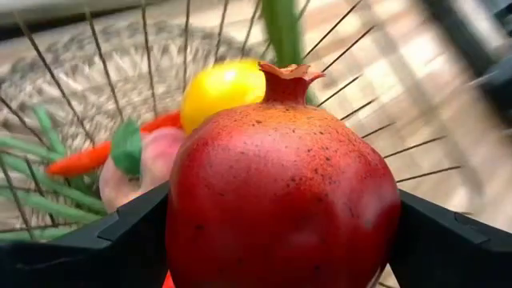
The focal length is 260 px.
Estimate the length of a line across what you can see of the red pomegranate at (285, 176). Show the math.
Physical size ≈ 6.7 cm
Opposite edges: (171, 176), (393, 176)
Apparent size = 393 - 171 = 222 px
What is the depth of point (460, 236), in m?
0.063
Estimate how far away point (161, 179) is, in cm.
16.4
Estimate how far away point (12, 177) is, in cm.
20.1
